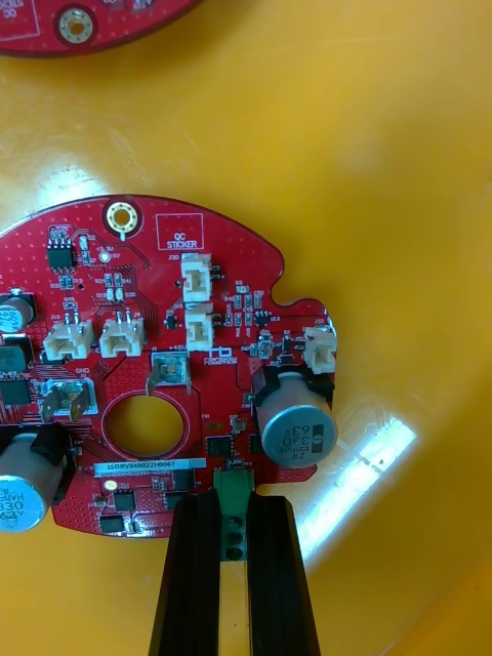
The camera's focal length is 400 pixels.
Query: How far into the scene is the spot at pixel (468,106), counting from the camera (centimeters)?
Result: Its depth is about 9 cm.
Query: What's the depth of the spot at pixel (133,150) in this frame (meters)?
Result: 0.09 m.
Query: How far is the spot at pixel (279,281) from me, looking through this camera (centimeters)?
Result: 10 cm from the camera.
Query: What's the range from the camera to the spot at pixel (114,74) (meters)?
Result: The depth is 0.09 m.
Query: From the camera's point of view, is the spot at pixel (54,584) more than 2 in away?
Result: yes
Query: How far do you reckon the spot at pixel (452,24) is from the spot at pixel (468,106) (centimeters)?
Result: About 2 cm apart.
